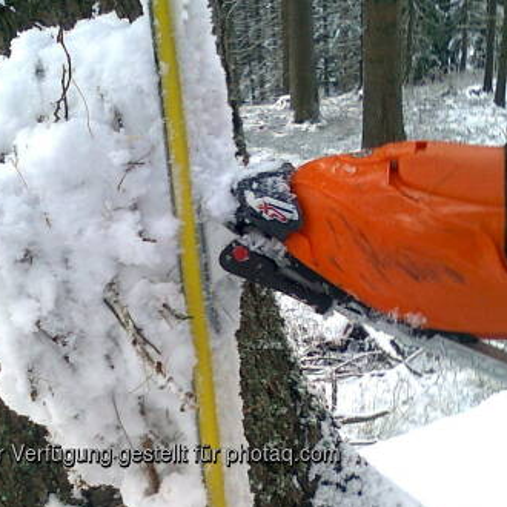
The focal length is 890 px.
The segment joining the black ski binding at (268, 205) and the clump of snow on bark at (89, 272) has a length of 0.12 m.
